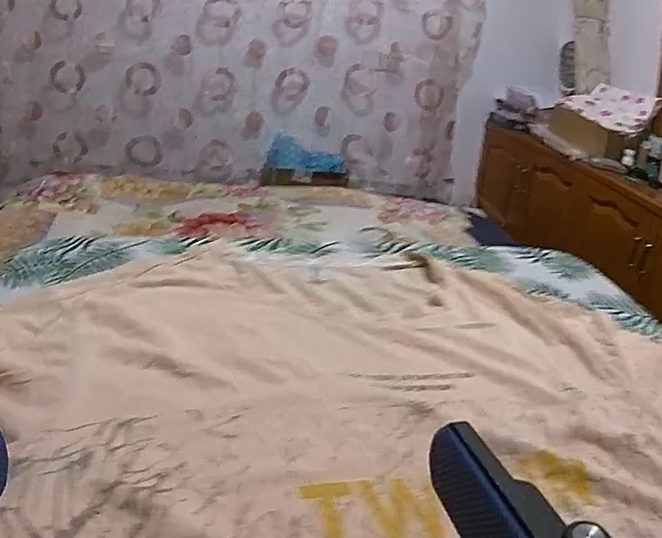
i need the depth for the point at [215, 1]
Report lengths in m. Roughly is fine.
1.9 meters
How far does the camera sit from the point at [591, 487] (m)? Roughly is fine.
0.3 meters
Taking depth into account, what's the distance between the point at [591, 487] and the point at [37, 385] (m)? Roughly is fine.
0.3 meters
